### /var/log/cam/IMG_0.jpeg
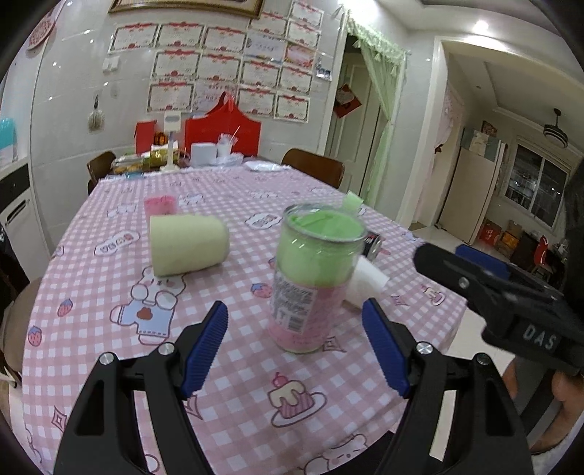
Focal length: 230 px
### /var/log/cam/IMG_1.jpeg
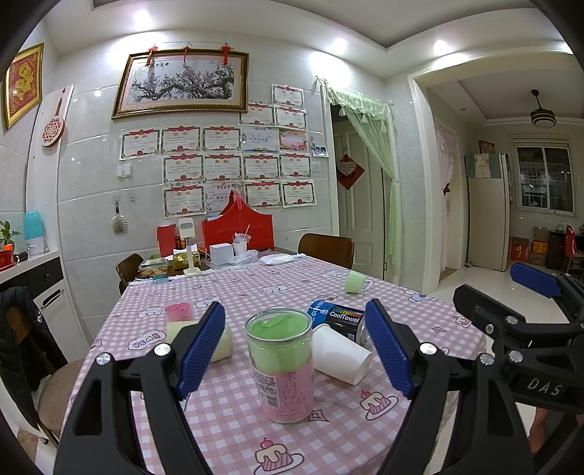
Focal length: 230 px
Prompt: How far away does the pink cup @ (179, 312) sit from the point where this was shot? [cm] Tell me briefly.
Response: About 38.4cm from the camera.

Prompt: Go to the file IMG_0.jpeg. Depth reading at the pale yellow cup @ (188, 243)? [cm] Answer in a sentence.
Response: The pale yellow cup @ (188, 243) sits about 24.9cm away.

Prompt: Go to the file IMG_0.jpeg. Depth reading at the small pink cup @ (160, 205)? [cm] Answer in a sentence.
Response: It's 30.6cm away.

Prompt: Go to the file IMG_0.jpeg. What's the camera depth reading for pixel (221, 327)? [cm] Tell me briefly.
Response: About 10.4cm from the camera.

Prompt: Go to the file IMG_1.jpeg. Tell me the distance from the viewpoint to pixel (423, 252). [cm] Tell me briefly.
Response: Depth: 207.7cm.

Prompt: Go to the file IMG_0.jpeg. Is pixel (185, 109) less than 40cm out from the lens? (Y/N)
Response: N.

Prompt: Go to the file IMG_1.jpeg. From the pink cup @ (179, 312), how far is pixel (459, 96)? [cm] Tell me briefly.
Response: Best guess: 364.2cm.

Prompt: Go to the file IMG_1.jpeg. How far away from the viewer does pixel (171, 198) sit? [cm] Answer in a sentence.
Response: The depth is 122.8cm.

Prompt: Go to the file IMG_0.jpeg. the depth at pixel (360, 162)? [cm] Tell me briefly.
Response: Looks like 229.1cm.

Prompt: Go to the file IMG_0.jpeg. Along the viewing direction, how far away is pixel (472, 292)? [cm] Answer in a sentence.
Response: Pixel (472, 292) sits about 7.4cm away.

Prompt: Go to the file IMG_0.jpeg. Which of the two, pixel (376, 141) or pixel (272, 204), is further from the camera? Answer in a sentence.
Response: Pixel (376, 141) is the farther one.

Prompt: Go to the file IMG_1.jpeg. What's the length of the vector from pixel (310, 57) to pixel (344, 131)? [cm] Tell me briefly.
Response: 104.2cm or so.

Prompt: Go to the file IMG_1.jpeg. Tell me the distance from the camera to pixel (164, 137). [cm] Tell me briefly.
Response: 114.3cm, roughly.

